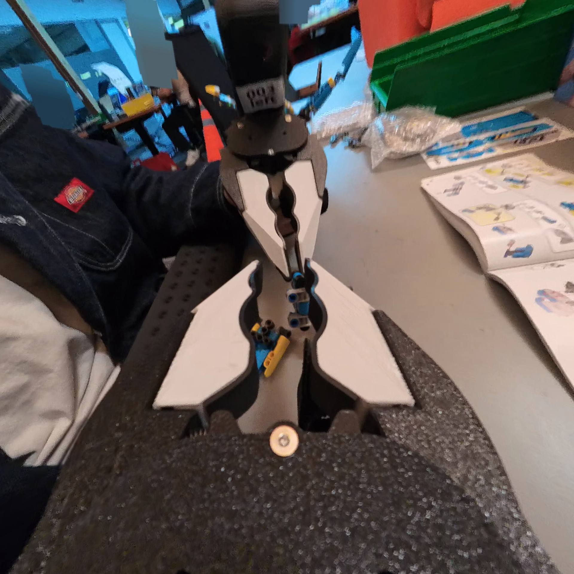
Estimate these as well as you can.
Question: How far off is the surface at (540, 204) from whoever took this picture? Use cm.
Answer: 22.8 cm

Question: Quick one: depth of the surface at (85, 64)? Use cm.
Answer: 435.3 cm

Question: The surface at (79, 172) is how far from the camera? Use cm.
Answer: 30.1 cm

